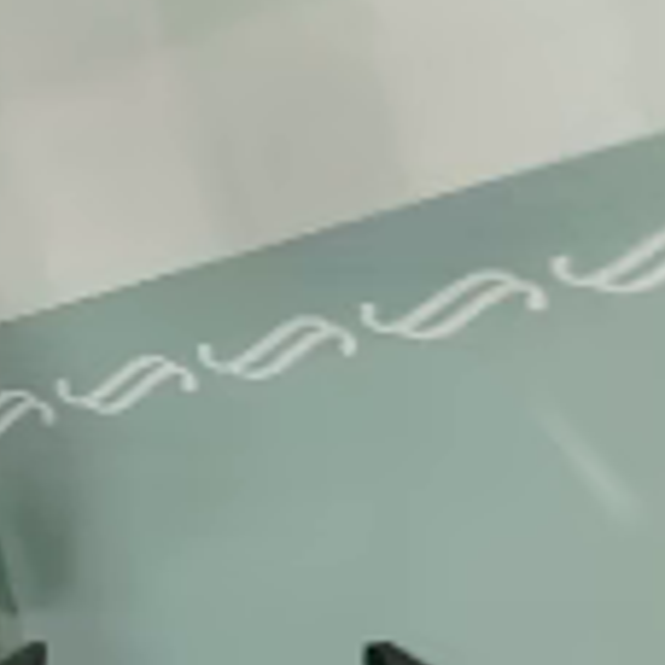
Looking through the camera, the surface at <352, 352> is about 252 mm away.
The distance of the surface at <387, 347> from the surface at <107, 504> is about 74 mm.
Relative to the camera, the surface at <113, 463> sits at a depth of 277 mm.
The camera sees the surface at <107, 504> at a depth of 280 mm.
The distance separating the surface at <352, 352> and the surface at <113, 463> is roughly 61 mm.
The surface at <67, 183> lies at a distance from the surface at <504, 61> of about 92 mm.
From where the picture was taken, the surface at <504, 61> is about 231 mm away.
The z-distance from the camera to the surface at <119, 282> is 269 mm.
